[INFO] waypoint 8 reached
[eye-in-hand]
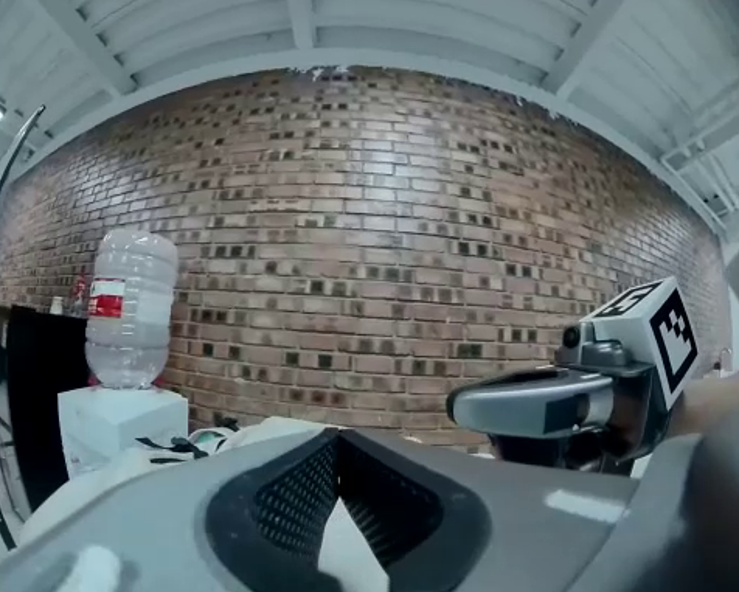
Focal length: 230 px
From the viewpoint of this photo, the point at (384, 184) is 84.7 cm away.
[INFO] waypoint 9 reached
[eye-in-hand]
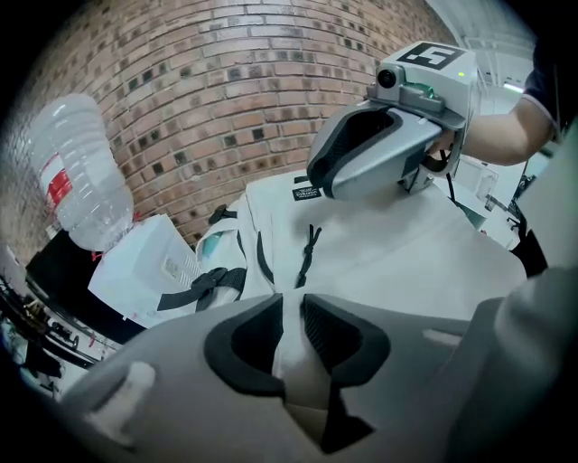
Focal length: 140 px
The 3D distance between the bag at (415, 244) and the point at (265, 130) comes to 57.8 cm.
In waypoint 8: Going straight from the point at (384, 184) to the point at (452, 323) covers 55.9 cm.
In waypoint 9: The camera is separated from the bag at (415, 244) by 14.0 cm.
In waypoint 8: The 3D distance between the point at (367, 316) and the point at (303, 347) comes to 23.1 cm.
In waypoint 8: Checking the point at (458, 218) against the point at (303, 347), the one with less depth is the point at (303, 347).
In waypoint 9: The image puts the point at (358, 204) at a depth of 19.1 cm.
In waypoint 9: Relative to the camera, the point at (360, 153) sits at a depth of 7.7 cm.
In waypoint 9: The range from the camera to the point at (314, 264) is 14.8 cm.
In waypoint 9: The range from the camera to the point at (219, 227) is 19.3 cm.
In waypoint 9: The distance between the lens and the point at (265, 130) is 45.9 cm.
